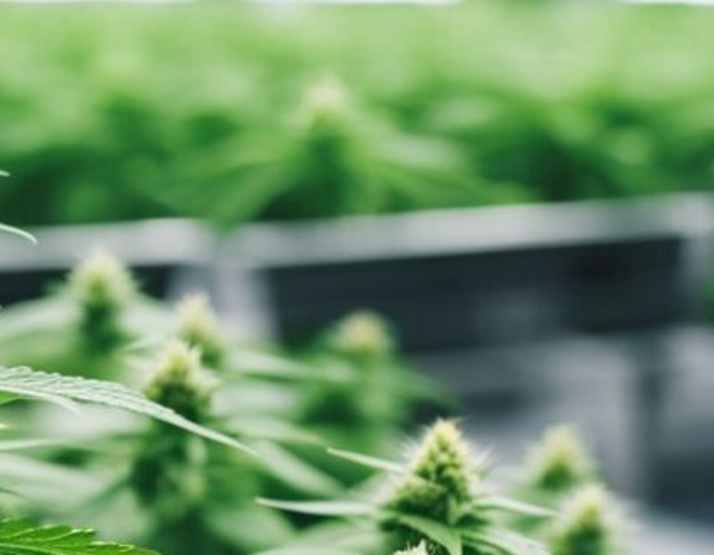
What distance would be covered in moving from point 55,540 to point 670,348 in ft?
6.24

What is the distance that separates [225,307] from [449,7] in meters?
2.72

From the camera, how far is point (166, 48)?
294 cm

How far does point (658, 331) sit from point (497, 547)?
168cm

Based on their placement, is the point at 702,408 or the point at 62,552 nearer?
the point at 62,552

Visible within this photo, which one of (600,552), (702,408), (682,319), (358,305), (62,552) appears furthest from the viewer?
(702,408)

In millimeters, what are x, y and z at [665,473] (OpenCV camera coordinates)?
(616, 392, 2672)

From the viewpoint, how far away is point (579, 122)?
241cm

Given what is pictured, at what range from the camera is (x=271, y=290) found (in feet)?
6.21

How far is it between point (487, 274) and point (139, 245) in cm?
56

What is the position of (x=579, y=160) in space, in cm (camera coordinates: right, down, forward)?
(39, -20, 238)

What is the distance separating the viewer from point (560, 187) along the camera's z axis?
241 cm

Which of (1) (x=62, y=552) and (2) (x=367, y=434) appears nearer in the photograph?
(1) (x=62, y=552)

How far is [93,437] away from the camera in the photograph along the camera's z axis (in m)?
0.98

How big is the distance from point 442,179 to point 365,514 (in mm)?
1338

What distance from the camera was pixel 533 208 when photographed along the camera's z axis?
7.49 ft

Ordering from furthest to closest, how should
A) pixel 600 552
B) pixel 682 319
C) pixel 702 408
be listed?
pixel 702 408 → pixel 682 319 → pixel 600 552

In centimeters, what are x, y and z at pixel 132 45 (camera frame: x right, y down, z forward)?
(-47, -48, 291)

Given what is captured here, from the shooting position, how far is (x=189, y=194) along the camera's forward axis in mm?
2074

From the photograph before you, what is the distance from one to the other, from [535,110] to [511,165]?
11 cm

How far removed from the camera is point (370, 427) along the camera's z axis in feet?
4.41

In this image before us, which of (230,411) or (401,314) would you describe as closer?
(230,411)

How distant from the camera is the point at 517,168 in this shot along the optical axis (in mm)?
2387
